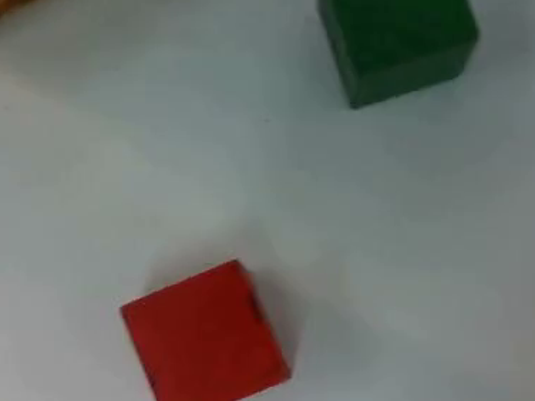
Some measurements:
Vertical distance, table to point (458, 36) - 5.0 cm
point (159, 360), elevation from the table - 4.5 cm
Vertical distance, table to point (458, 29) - 5.0 cm
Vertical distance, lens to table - 36.3 cm
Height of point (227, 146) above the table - 0.0 cm
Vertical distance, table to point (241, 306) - 4.6 cm
